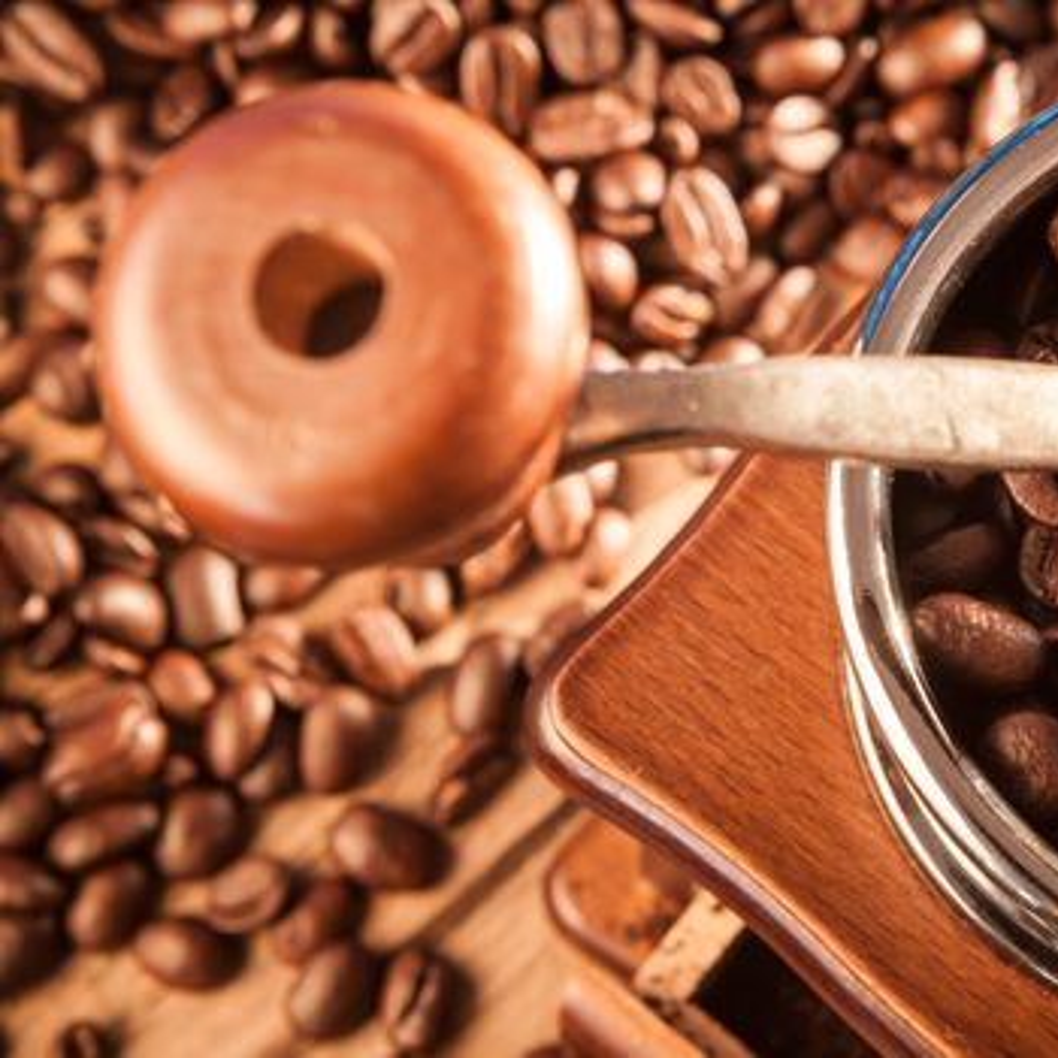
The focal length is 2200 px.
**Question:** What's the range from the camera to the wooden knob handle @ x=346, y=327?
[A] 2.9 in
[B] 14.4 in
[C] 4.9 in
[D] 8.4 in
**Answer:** [C]

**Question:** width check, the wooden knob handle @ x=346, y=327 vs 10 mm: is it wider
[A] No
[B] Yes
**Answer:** [B]

